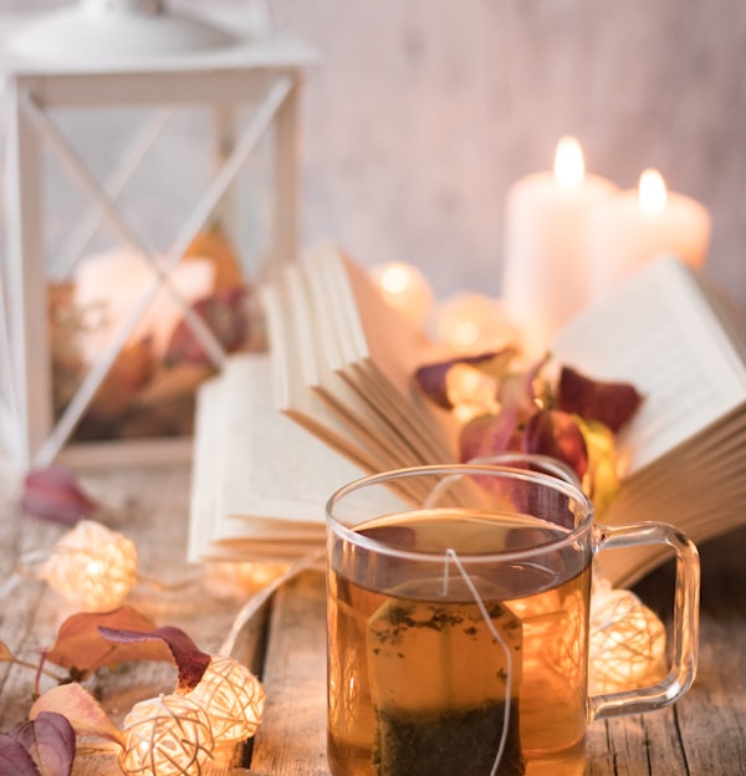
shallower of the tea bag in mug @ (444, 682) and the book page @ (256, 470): The tea bag in mug.
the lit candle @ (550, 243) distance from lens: 905 mm.
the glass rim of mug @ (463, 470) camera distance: 531 mm.
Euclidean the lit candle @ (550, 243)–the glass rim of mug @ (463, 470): 393 mm.
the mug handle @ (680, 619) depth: 541 mm.
